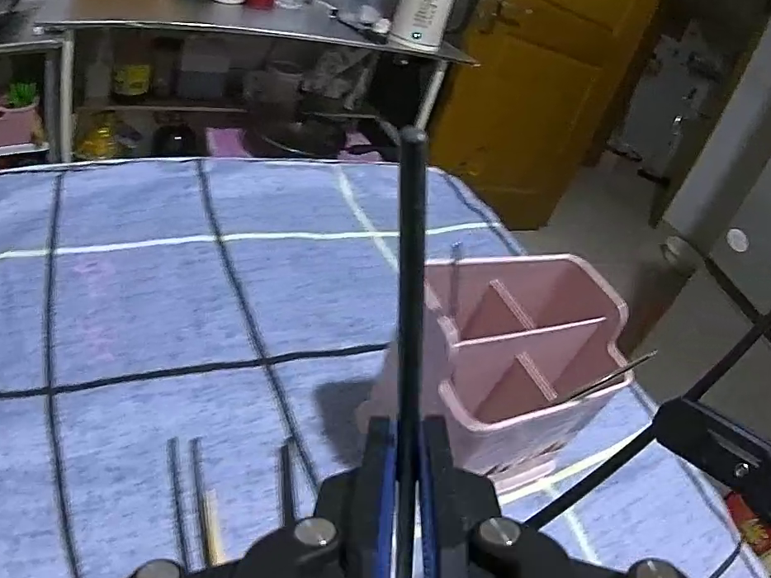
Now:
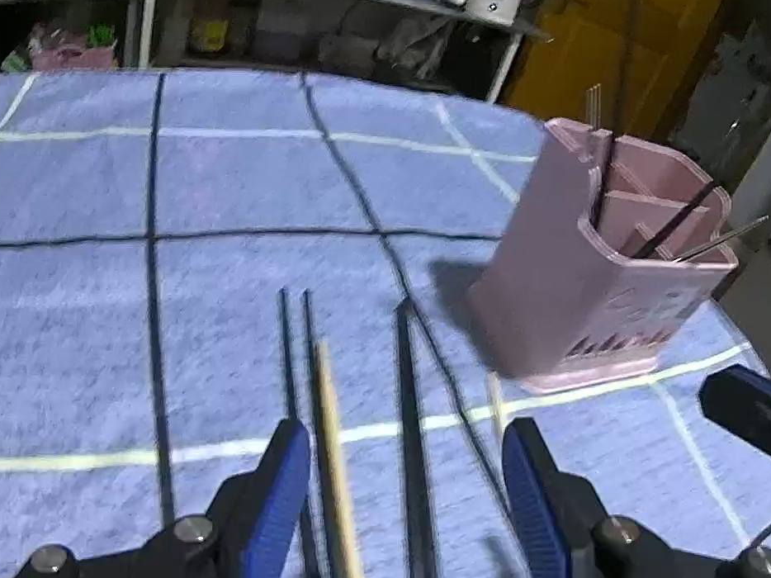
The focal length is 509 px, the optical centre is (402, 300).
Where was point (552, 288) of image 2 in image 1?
hidden
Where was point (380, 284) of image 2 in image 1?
[264, 422]
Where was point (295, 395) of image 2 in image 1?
[188, 550]
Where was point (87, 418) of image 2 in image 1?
out of view
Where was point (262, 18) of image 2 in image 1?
[185, 58]
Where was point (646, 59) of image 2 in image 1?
[580, 73]
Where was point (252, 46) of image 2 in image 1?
[176, 87]
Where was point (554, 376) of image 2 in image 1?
hidden
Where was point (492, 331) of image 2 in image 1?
hidden
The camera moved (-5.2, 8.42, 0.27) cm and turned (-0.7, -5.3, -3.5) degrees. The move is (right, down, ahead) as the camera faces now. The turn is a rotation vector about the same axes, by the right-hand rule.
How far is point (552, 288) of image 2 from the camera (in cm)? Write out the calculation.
Match in image 1: hidden, so can't triangulate
Depth by eye ≈ 28.1 cm
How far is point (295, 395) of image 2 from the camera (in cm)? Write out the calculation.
Match in image 1: (188, 550)
Lens distortion: too large to triangulate
Depth by eye ≈ 25.7 cm
